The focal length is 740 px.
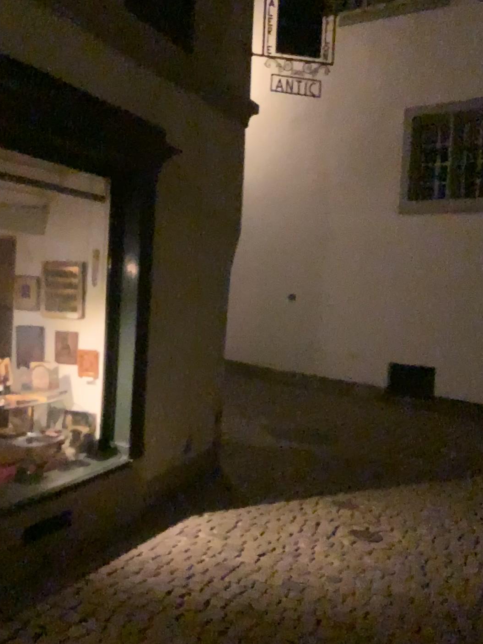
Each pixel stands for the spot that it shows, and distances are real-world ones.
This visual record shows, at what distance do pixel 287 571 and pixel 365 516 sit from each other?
1.15 meters

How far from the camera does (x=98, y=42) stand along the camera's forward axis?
13.0 feet

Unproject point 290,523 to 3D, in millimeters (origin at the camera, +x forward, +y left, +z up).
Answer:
(4784, -314, -1293)

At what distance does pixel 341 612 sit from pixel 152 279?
2.28 metres

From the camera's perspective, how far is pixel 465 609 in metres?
3.78

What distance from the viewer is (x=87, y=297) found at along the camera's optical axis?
464cm

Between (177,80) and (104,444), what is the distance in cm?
240

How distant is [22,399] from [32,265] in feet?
2.78

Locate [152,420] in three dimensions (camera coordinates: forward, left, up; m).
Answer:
(4.87, 0.58, -0.65)

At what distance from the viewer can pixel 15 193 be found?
174 inches

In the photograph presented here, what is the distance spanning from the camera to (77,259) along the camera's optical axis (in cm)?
465

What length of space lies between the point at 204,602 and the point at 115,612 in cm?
45

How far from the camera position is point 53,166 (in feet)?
13.3

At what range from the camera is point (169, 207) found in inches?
189

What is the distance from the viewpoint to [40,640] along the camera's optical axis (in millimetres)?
3072

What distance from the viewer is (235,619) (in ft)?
11.3

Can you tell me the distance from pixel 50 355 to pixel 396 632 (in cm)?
261

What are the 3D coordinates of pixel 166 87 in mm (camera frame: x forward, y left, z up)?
(4702, 482, 1512)
